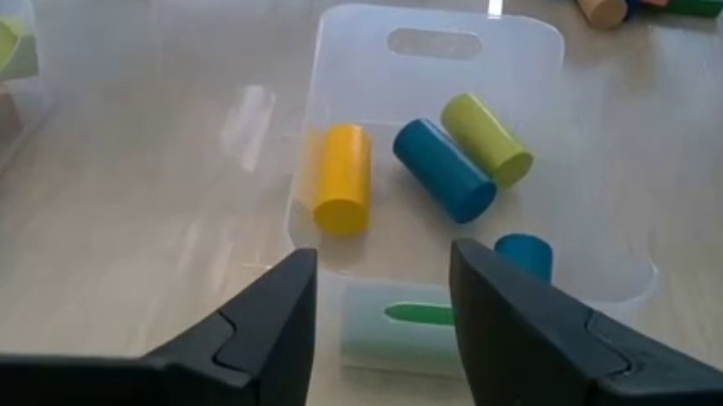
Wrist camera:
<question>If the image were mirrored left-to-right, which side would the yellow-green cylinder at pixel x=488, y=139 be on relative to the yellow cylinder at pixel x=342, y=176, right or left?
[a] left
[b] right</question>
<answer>[a]</answer>
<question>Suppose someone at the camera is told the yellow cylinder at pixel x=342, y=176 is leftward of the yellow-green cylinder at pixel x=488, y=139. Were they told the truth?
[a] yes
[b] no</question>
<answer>[a]</answer>
